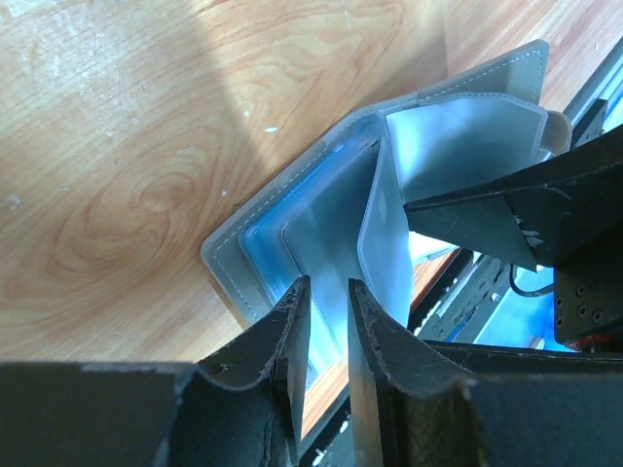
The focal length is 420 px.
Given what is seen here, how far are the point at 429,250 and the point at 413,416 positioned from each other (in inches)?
7.06

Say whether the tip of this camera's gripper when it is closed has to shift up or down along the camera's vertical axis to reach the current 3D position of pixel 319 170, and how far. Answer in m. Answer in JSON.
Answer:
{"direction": "up", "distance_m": 0.041}

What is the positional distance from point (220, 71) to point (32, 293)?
0.237ft

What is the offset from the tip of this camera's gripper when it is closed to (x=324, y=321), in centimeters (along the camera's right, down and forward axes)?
(-0.1, 1.7, 2.0)

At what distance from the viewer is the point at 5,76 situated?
0.084 meters

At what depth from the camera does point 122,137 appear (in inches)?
4.07

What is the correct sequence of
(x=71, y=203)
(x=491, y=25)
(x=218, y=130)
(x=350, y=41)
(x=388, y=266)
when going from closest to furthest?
(x=71, y=203), (x=218, y=130), (x=350, y=41), (x=388, y=266), (x=491, y=25)

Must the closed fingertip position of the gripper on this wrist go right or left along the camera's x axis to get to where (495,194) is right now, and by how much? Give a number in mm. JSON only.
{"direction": "right", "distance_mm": 65}

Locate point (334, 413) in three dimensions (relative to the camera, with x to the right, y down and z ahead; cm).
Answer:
(1.4, 10.9, 25.2)

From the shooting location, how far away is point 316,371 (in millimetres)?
184

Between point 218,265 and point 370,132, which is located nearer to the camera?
point 218,265

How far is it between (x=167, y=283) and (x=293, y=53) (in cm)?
8.0

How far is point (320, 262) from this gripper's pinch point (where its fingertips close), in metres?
0.010

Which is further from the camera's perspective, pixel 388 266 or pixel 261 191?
pixel 388 266

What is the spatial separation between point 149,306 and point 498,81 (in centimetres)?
15.1

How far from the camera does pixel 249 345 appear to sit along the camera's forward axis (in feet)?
0.283

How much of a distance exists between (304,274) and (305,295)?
0.027 meters

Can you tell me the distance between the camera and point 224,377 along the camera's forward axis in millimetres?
67

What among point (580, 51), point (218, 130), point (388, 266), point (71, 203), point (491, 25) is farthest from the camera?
point (580, 51)

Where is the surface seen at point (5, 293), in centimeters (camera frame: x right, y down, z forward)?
(-6.9, 1.4, 9.8)

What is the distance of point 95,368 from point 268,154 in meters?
0.109

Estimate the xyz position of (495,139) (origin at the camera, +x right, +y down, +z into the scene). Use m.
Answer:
(0.072, -0.036, 0.160)

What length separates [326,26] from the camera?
13.4cm

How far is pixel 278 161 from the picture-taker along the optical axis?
0.141 meters

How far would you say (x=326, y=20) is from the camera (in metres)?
0.133

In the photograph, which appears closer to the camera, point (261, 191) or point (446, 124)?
point (261, 191)

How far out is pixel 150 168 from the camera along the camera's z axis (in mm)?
111
